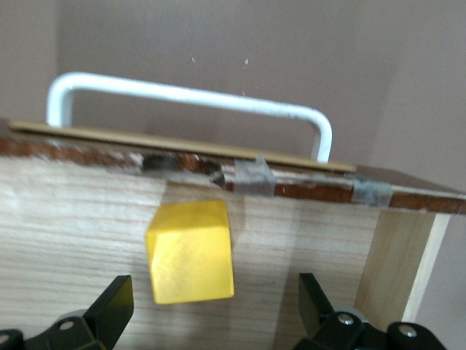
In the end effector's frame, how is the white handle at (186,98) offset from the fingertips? 0.016m left, 0.103m up, 0.006m forward
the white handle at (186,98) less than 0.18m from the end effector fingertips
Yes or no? yes
